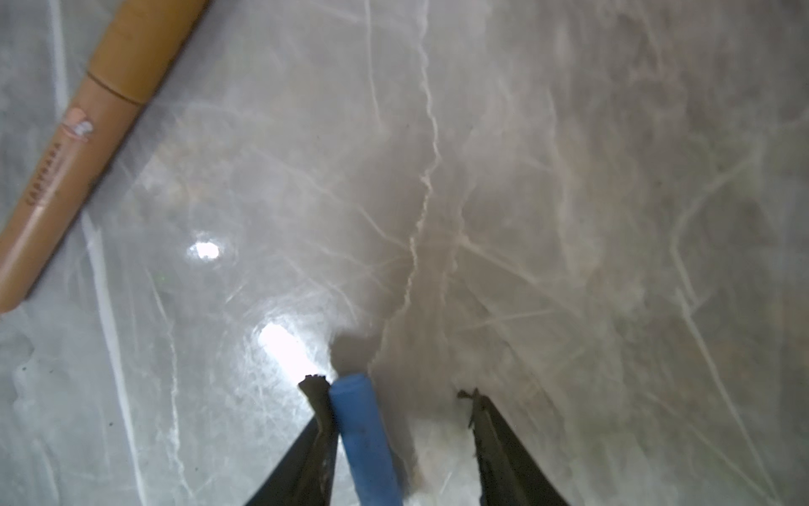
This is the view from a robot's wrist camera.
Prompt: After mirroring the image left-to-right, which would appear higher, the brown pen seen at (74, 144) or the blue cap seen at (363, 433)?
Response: the brown pen

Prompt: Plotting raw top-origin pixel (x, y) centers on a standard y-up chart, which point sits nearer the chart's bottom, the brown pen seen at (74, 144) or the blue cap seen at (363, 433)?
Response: the brown pen

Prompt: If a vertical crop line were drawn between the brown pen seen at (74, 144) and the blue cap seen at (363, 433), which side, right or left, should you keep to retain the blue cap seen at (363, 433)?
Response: right

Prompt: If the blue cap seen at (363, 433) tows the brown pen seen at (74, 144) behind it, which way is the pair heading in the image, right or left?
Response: right

